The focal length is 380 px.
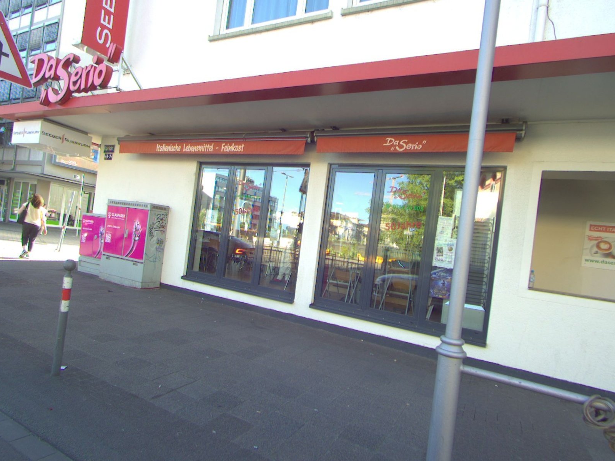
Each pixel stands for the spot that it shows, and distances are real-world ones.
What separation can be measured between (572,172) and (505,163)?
2.47 feet

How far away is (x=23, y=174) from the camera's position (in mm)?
21523

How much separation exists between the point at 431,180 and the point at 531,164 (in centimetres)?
125

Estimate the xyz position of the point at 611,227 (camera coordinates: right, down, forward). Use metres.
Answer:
(4.92, -0.04, 6.35)

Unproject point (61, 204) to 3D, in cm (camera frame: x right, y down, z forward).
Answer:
(-1886, -192, 2840)

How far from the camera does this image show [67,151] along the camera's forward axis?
8822mm

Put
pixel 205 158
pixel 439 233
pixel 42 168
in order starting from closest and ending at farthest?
1. pixel 439 233
2. pixel 205 158
3. pixel 42 168

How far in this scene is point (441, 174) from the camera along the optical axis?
5699 millimetres

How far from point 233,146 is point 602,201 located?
630cm

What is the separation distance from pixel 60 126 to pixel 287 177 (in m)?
7.83

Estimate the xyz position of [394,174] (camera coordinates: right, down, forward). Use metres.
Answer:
(1.39, -0.85, 6.13)

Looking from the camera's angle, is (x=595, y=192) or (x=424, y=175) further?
(x=595, y=192)

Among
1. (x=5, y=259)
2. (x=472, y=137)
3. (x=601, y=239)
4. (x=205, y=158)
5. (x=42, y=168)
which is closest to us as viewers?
(x=472, y=137)

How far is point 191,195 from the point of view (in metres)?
7.89

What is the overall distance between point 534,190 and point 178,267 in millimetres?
6466

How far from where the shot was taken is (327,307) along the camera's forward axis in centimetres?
634

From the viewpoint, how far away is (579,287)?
6448 millimetres

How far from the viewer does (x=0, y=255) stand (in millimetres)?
10062

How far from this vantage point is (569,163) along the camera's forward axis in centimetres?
496

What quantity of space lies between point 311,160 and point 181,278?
12.0ft

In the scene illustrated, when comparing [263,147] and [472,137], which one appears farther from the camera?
[263,147]

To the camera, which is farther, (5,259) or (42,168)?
(42,168)

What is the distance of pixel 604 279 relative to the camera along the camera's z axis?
6.31 m
